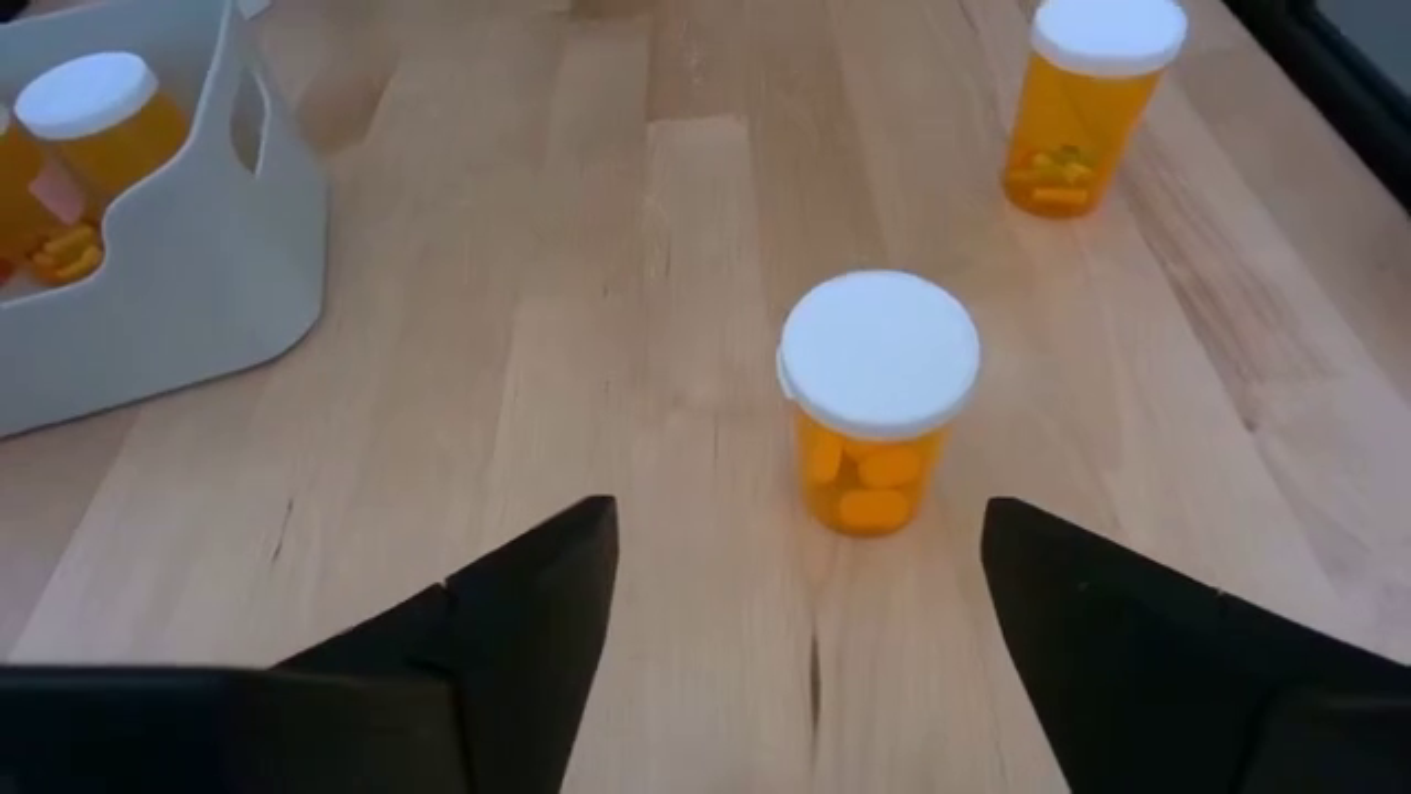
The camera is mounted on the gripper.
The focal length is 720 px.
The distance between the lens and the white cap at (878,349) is 16.5 centimeters.
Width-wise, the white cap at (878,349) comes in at 4.5 centimeters.
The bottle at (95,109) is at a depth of 25.2 centimeters.
